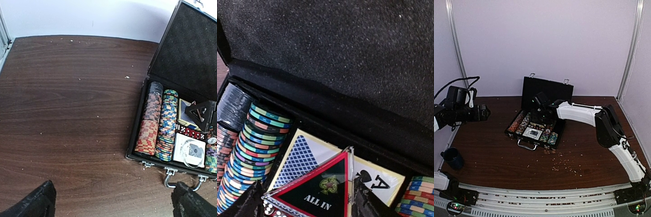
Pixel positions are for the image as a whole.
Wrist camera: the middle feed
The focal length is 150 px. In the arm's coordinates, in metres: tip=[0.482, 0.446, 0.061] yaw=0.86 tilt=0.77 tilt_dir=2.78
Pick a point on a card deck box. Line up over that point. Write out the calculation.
Card deck box: at (301, 159)
Spot straight below the gripper: (311, 187)
Error right in the picture ≈ -0.007 m
Error up in the picture ≈ 0.020 m
Picture right, in the arm's axes = (cos(yaw), sin(yaw)) = (cos(0.86), sin(0.86)) = (0.652, 0.758)
Picture up, in the arm's axes = (-sin(yaw), cos(yaw)) = (-0.758, 0.652)
Move = error right × picture right + error up × picture up = -0.007 × (0.652, 0.758) + 0.020 × (-0.758, 0.652) = (-0.020, 0.008) m
New position = tip + move = (0.482, 0.446) + (-0.020, 0.008) = (0.462, 0.454) m
Length of the move = √((-0.020)² + 0.008²) = 0.022 m
Lined up before moving (within 0.02 m)? 0.022 ≥ 0.02, so no
